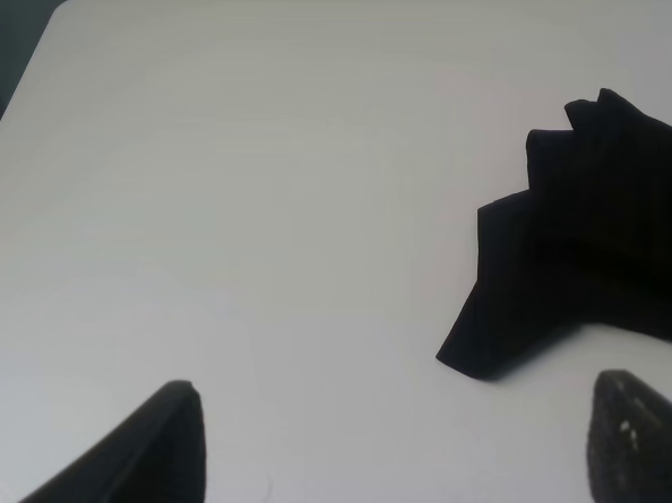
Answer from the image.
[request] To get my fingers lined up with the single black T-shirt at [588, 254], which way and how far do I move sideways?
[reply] 145 millimetres right
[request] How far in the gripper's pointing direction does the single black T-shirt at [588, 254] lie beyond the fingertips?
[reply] 313 millimetres
